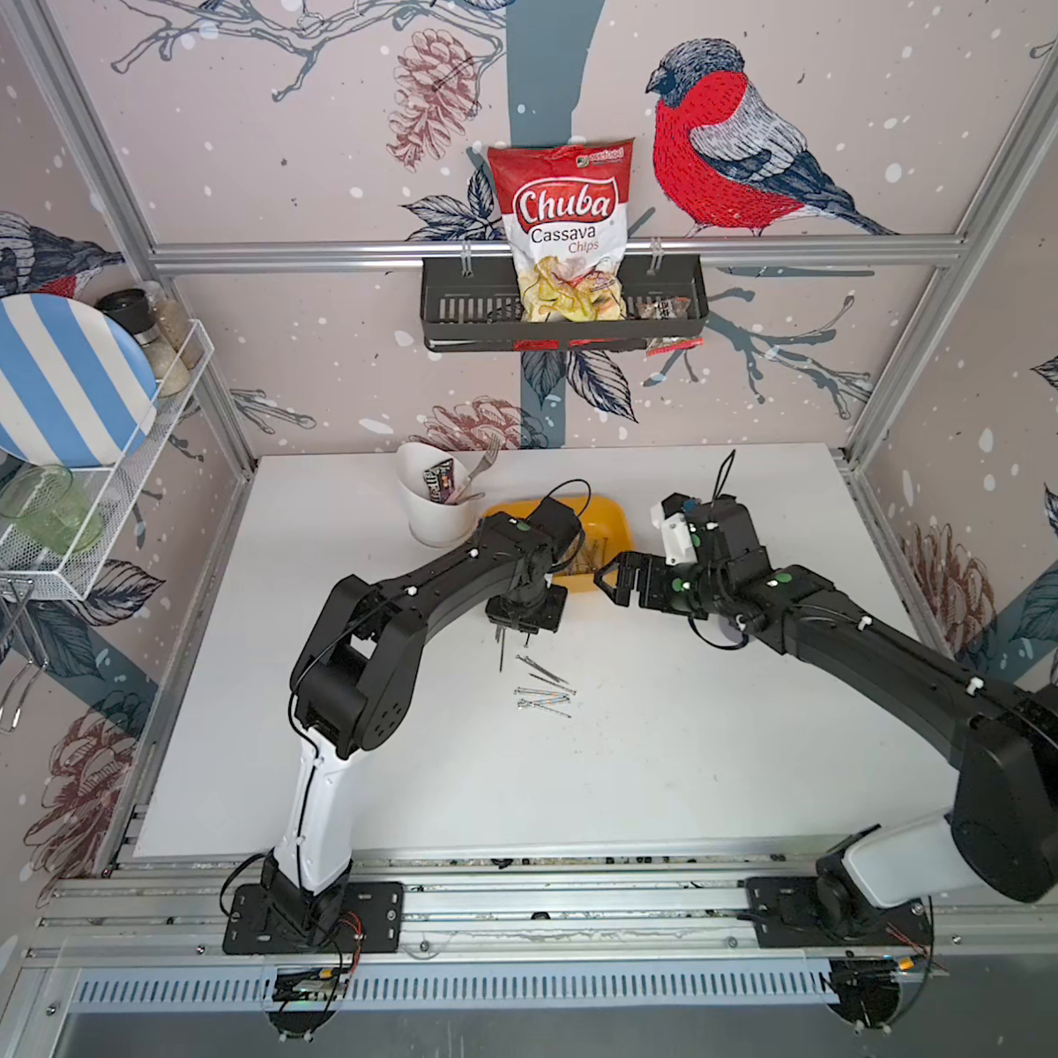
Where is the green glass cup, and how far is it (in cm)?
(45, 498), 70.3 cm
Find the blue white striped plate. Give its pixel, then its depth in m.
(62, 383), 0.745 m
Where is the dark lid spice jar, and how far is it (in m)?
(133, 308), 0.809 m
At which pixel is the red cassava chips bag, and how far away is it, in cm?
(566, 207), 81.6 cm
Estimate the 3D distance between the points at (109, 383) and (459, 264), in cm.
48.3
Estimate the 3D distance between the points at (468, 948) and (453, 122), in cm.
102.5
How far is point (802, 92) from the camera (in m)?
0.818
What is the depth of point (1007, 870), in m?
0.443
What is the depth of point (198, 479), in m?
1.160
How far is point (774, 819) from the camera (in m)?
0.826
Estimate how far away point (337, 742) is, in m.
0.556
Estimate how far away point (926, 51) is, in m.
0.780
